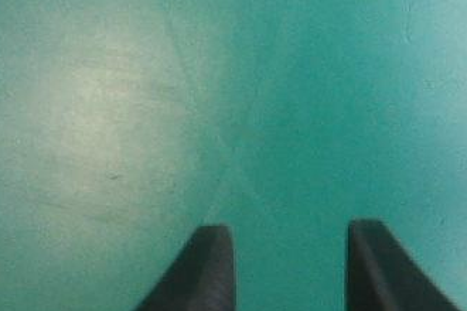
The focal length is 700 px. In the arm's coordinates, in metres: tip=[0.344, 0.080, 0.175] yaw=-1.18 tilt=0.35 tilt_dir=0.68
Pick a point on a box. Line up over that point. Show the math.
Box: at (287, 233)
Spot straight below the gripper: (320, 181)
Offset right in the image ≈ -0.011 m
Offset up in the image ≈ -0.016 m
Image right, in the arm's axes = (cos(yaw), sin(yaw)) = (cos(-1.18), sin(-1.18)) = (0.381, -0.925)
Image up, in the arm's axes = (-sin(yaw), cos(yaw)) = (0.925, 0.381)
Move = offset right × image right + offset up × image up = -0.011 × (0.381, -0.925) + (-0.016) × (0.925, 0.381) = (-0.019, 0.004) m
New position = tip + move = (0.344, 0.080) + (-0.019, 0.004) = (0.325, 0.084) m
Distance to move = √((-0.019)² + 0.004²) = 0.019 m
Lined up already (within 0.02 m)? 0.019 < 0.02, so yes
